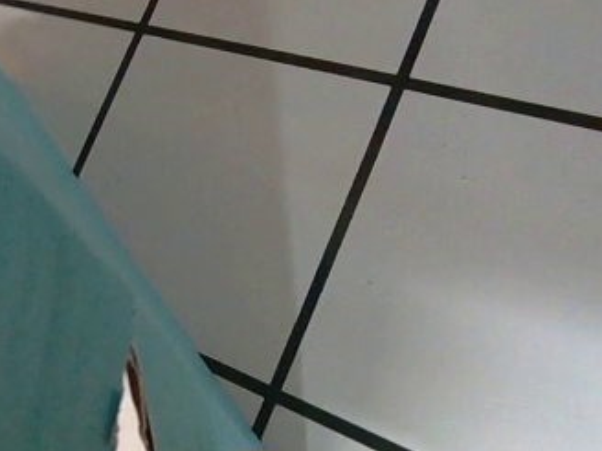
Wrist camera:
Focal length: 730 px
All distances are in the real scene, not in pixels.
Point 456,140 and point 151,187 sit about 9.8 cm from each other.
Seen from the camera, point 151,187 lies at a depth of 24.1 cm.
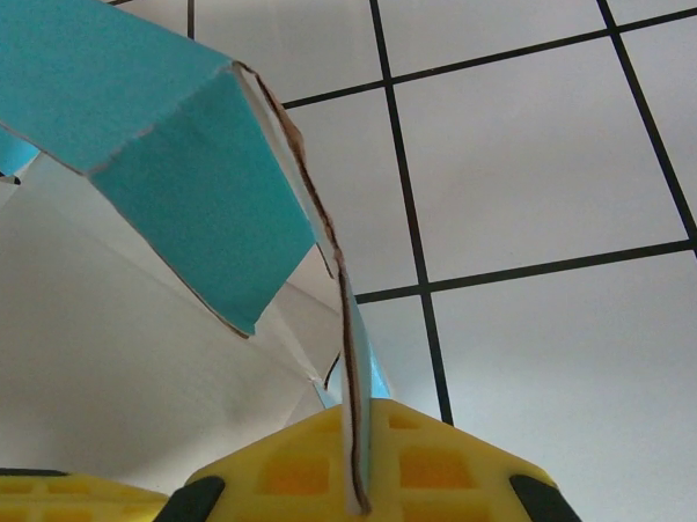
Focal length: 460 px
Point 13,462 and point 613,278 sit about 25.3 cm from each other.
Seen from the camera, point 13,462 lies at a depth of 19.3 cm.
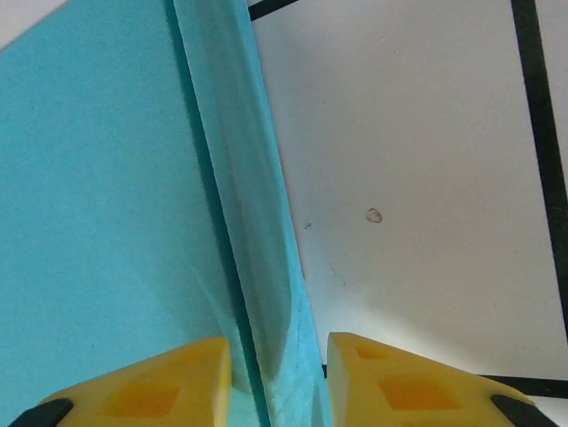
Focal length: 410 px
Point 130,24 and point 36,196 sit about 7.8 cm from each other.
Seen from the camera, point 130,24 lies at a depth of 11.7 cm.
